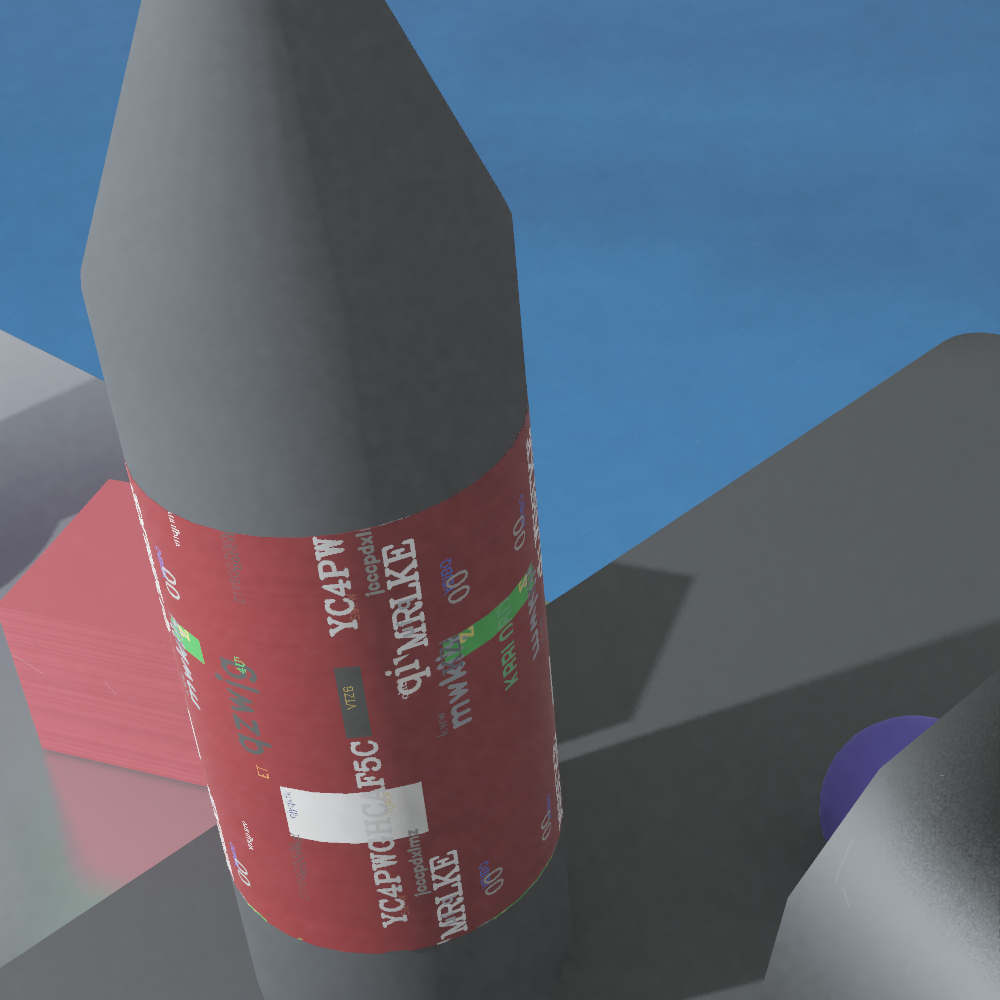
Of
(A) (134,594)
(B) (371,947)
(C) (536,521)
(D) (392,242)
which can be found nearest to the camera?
(D) (392,242)

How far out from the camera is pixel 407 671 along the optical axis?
32.1cm

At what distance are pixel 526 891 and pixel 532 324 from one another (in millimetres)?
1523

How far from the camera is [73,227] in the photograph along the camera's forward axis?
7.022 feet

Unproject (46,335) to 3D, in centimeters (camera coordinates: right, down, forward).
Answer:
(-49.9, -18.1, 193.7)

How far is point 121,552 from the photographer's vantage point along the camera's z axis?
0.464 metres

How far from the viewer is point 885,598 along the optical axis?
0.503 m

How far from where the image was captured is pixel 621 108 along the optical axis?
2288 millimetres

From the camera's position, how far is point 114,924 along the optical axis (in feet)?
1.407

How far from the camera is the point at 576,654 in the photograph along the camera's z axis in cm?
49.4

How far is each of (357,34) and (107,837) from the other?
0.829 feet

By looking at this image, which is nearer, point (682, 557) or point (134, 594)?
point (134, 594)

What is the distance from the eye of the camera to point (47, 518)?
0.567m

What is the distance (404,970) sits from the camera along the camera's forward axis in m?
0.369

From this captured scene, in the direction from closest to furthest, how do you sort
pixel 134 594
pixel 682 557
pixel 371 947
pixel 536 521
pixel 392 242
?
pixel 392 242
pixel 536 521
pixel 371 947
pixel 134 594
pixel 682 557

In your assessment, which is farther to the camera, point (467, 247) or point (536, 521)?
point (536, 521)

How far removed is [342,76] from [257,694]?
4.59 inches

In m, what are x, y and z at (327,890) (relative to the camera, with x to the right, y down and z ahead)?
(-0.035, 0.079, 0.355)

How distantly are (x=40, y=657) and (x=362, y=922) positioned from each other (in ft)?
0.460

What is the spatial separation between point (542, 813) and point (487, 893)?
20mm

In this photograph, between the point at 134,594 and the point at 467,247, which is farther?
the point at 134,594

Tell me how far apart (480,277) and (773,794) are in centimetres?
20.4

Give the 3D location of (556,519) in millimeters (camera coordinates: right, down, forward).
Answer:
(51, 18, 1599)
